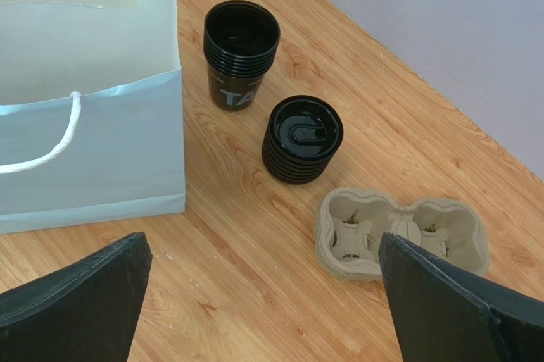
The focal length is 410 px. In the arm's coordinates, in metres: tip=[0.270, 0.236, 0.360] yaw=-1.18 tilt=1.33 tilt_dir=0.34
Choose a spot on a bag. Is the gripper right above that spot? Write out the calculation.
Bag: pixel (40, 50)
Where the gripper would land: (207, 343)
Error right in the image ≈ -0.180 m
Error up in the image ≈ 0.236 m
Image right, in the arm's axes = (cos(yaw), sin(yaw)) = (cos(-1.18), sin(-1.18)) = (0.381, -0.925)
Image up, in the arm's axes = (-sin(yaw), cos(yaw)) = (0.925, 0.381)
Move = error right × image right + error up × image up = -0.180 × (0.381, -0.925) + 0.236 × (0.925, 0.381) = (0.150, 0.256) m
Goal = tip + move = (0.270, 0.236) + (0.150, 0.256) = (0.420, 0.492) m
Length of the move = √(0.150² + 0.256²) = 0.297 m
Lined up (within 0.02 m)? 0.297 ≥ 0.02, so no
